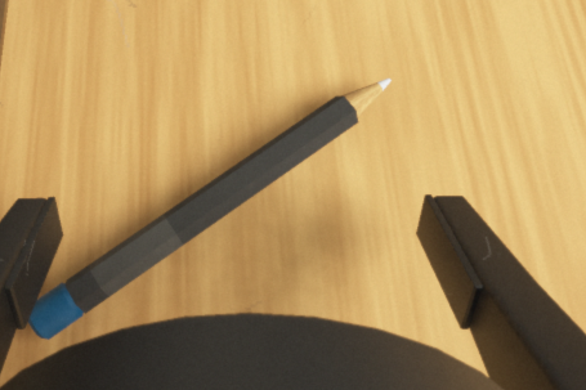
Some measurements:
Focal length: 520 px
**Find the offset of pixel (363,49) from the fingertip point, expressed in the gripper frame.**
0.036 m right, 0.021 m up and 0.048 m forward.

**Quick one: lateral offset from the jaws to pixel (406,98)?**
0.046 m right.

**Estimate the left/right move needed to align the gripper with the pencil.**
0.009 m left.

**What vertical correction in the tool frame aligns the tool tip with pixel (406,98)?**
0.012 m up.

